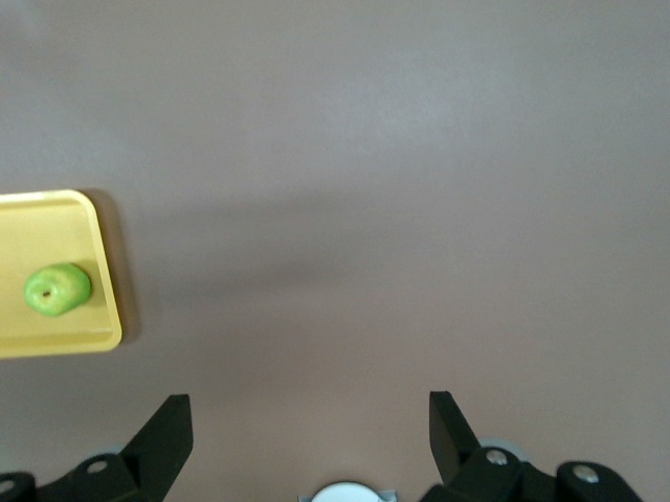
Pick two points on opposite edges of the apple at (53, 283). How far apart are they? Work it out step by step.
Physical size ≈ 7.1 cm
Opposite edges: (46, 267), (66, 311)
Apparent size = √((66 - 46)² + (311 - 267)²) = 48 px
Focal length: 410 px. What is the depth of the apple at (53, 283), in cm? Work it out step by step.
Distance from the camera = focal length · physical size / apparent size = 410 · 7.1 / 48 = 60.6 cm
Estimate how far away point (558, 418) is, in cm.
70.9
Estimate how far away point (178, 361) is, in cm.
69.4
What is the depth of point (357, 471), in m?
0.744
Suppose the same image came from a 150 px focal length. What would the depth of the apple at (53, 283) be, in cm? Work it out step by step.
Distance from the camera = focal length · physical size / apparent size = 150 · 7.1 / 48 = 22.2 cm
